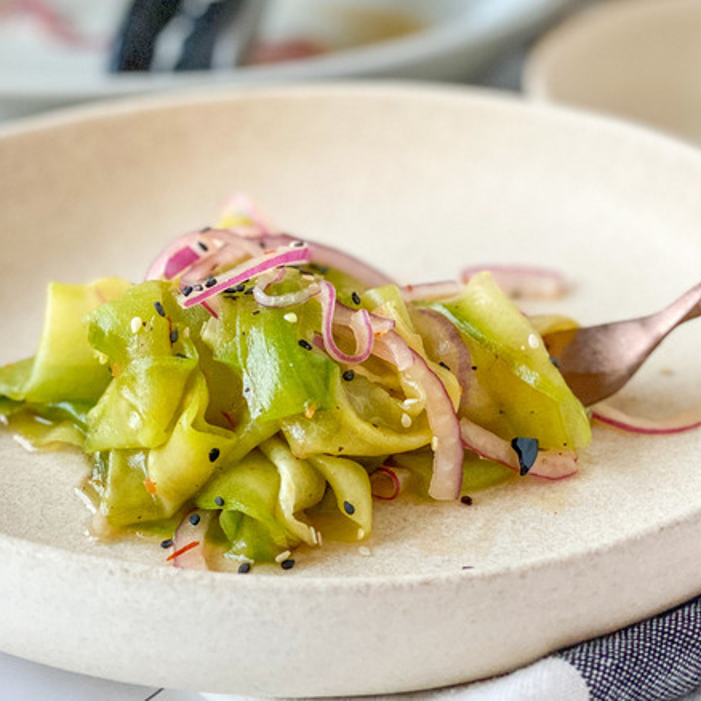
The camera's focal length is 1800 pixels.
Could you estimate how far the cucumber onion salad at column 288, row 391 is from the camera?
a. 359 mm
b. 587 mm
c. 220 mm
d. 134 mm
a
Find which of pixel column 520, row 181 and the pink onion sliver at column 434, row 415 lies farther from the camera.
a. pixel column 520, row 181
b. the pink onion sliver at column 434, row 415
a
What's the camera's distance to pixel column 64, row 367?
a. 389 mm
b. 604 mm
a
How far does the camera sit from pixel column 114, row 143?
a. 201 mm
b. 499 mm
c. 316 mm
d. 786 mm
b
